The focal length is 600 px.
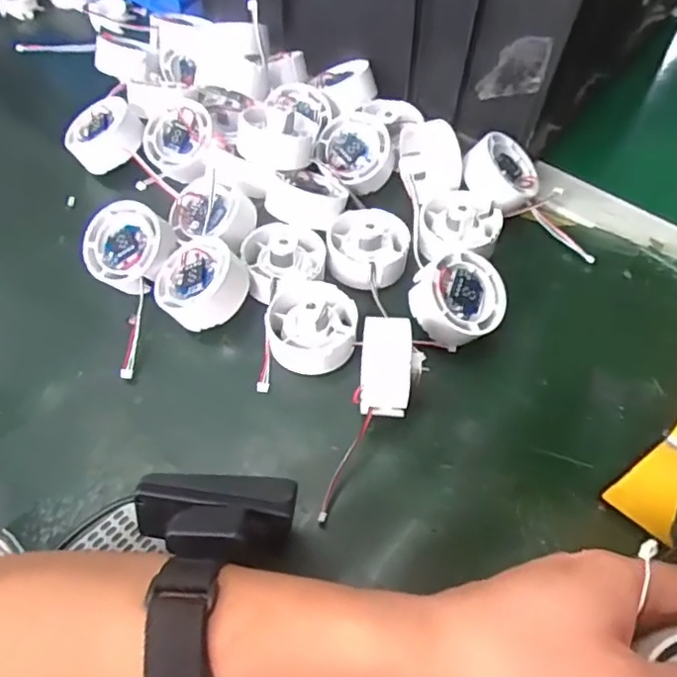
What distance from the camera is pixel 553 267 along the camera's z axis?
417mm

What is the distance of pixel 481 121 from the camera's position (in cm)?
45.6

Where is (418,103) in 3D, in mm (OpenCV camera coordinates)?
(62, -184, 480)

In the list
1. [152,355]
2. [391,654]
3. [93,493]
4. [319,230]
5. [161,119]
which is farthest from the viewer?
[161,119]

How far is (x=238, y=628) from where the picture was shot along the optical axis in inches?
8.35

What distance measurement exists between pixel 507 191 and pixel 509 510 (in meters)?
0.22

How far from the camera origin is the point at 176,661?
8.18 inches

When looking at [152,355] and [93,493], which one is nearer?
[93,493]

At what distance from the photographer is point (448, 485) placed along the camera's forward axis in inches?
12.36

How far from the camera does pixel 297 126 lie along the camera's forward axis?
43.3 centimetres

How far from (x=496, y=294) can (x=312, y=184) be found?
0.15 metres

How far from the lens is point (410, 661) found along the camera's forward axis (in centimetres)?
20.2

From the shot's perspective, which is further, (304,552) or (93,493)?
(93,493)

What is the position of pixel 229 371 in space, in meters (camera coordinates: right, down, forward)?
(-0.066, 0.020, 0.359)

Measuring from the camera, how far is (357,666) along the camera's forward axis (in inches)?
7.94

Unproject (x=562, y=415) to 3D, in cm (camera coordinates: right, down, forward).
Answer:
(12.9, 4.5, 34.6)

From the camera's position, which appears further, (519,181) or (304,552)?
(519,181)

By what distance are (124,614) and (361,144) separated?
0.34 metres

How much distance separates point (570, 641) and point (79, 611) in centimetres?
18.1

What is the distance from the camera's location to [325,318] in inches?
13.99

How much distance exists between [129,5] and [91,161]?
0.748 feet

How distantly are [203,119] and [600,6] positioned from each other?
0.28 m

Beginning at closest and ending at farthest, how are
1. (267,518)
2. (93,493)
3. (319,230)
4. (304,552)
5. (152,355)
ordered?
(267,518), (304,552), (93,493), (152,355), (319,230)
